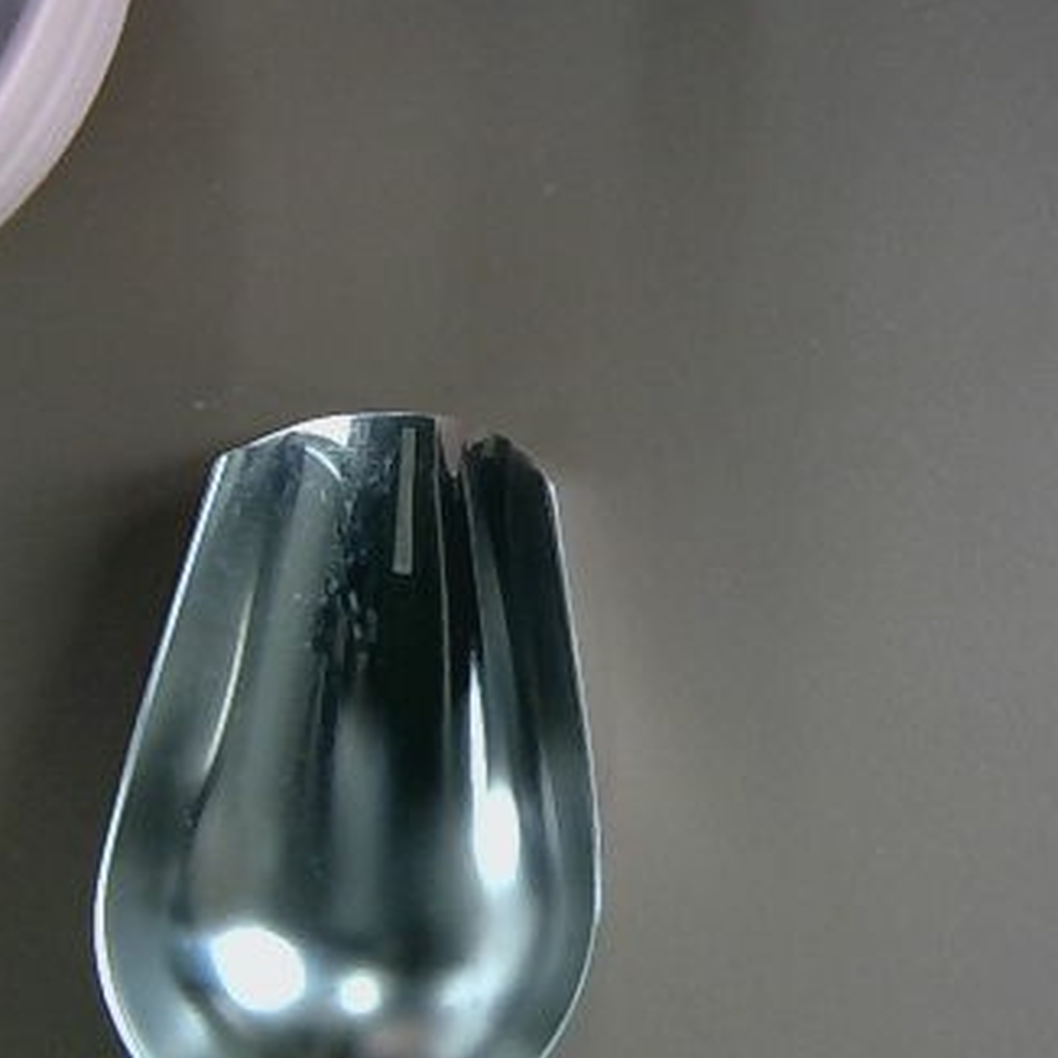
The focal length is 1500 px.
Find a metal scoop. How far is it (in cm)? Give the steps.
Location: (355, 803)
Edges: (115, 810), (595, 924)
Size in pixels = sqrt((595 - 115)^2 + (924 - 810)^2) = 493 px
True size ≈ 9.8 cm
Distance = focal length * true size / size in pixels = 1500 * 9.8 / 493 = 29.8 cm
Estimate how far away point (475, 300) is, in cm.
32.8
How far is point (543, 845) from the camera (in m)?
0.310
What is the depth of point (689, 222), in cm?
32.7
